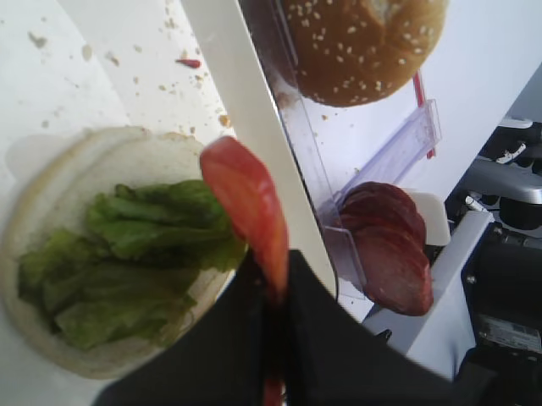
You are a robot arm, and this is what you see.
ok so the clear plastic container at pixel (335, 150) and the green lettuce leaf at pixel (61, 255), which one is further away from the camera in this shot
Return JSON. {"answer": "clear plastic container"}
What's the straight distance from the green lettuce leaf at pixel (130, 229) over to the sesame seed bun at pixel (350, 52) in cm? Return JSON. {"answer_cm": 10.6}
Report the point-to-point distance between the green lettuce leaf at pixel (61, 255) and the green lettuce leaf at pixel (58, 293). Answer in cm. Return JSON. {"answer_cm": 1.2}
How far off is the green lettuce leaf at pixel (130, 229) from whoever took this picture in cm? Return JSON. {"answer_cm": 13.4}
